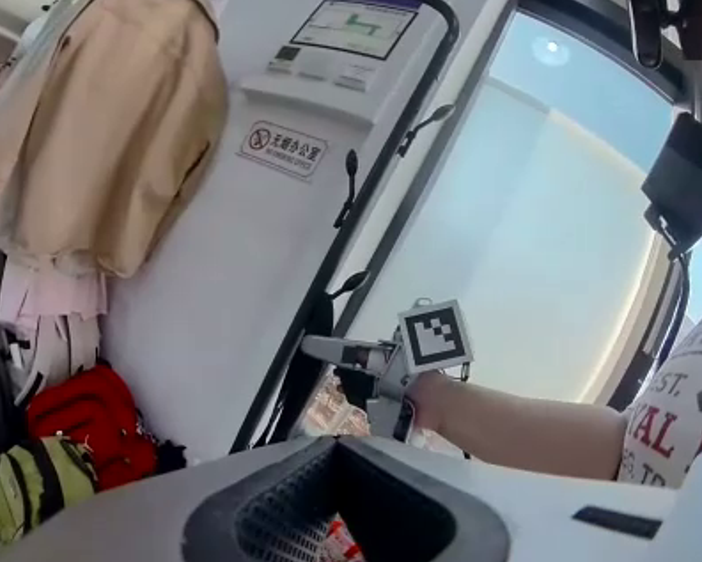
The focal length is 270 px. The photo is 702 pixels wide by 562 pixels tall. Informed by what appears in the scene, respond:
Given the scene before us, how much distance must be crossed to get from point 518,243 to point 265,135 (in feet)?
2.881

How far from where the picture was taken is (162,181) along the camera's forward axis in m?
0.616

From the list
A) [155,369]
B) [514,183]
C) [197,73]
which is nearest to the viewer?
[197,73]

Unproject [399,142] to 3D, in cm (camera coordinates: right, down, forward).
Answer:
(7.3, -20.5, 37.8)

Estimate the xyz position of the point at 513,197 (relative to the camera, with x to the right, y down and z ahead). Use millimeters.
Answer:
(574, -303, 873)

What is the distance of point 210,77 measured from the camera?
603mm

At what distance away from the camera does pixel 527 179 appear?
864 mm

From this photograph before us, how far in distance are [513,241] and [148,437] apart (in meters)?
1.462

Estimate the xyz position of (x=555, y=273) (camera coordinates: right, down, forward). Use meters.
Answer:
(0.722, -0.038, 0.833)

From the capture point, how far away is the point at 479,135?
90.0 centimetres

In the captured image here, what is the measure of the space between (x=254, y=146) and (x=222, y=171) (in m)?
0.118

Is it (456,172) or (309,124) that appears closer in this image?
(309,124)

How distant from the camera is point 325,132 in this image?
0.652 metres

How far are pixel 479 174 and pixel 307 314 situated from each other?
851 mm

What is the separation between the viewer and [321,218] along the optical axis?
0.630 metres

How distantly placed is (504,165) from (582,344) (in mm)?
703

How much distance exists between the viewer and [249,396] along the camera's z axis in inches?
25.62

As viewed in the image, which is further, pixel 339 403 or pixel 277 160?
pixel 339 403

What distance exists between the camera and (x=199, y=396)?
0.700 m

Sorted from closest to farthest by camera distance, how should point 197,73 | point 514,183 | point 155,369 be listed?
point 197,73 < point 155,369 < point 514,183

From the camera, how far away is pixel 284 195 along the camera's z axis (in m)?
0.665

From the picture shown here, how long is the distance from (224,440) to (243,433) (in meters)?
0.402
